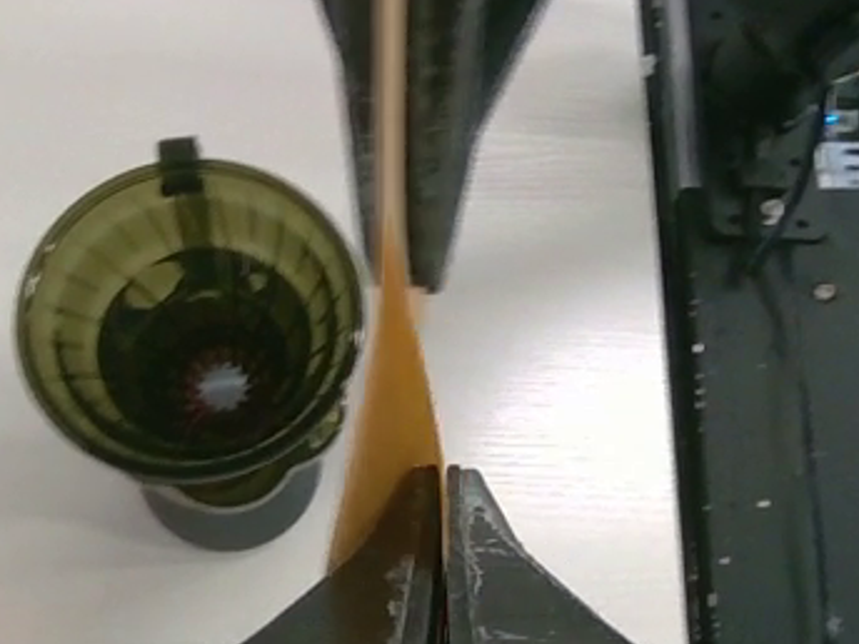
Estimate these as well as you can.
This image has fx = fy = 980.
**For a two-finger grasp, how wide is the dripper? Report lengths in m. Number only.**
0.107

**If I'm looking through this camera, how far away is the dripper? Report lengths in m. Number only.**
0.366

